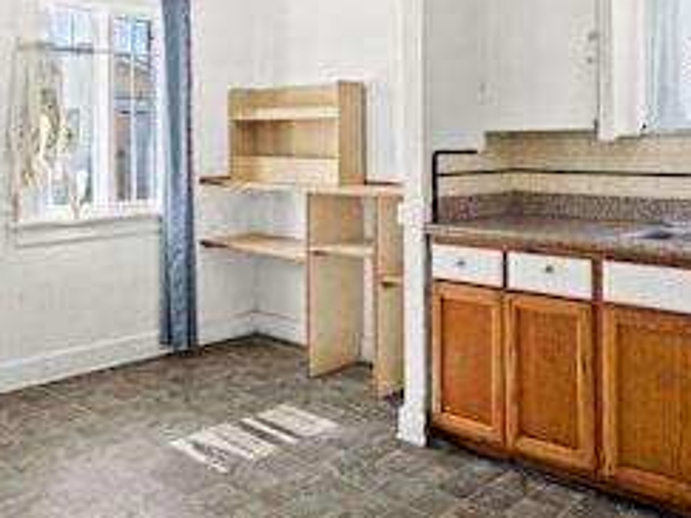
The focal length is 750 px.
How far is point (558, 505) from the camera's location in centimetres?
274

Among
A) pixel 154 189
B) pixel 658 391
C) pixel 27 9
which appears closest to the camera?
pixel 658 391

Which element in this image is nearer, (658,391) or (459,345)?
(658,391)

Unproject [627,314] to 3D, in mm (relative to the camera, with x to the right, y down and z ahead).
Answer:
(977, 181, 2549)

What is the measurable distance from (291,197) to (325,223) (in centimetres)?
71

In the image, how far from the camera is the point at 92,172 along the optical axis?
448 centimetres

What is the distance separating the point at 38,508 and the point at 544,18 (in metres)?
2.67

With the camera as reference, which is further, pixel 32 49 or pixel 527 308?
pixel 32 49

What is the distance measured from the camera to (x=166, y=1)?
445 centimetres

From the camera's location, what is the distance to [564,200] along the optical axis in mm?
3402

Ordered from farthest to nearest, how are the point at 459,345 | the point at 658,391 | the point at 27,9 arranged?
the point at 27,9 → the point at 459,345 → the point at 658,391

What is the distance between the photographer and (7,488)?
10.2 feet

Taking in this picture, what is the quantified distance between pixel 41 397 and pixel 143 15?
2162mm

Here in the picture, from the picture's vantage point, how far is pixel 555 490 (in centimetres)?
284

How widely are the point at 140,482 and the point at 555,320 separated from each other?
5.49 ft

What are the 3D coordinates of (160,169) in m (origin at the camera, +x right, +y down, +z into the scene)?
(-1.08, -0.57, 4.67)

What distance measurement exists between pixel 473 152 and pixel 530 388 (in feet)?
3.52

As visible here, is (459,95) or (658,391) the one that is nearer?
(658,391)

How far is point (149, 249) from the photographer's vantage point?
4.72 m

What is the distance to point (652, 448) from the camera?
8.40 feet

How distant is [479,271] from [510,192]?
0.73 m

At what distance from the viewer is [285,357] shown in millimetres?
4682

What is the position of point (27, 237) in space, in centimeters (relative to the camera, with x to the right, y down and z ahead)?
(-164, -15, 423)
